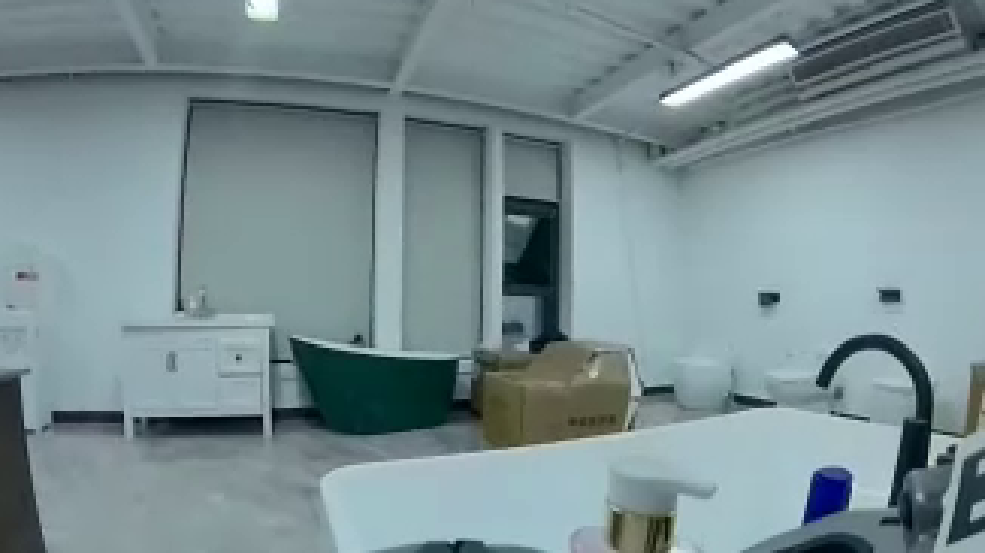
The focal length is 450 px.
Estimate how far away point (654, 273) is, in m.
4.452
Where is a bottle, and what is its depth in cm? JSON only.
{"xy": [632, 548], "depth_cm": 21.3}
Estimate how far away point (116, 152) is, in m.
2.899
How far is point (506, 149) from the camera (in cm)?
409.7
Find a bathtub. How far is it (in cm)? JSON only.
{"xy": [364, 391], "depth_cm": 298.2}
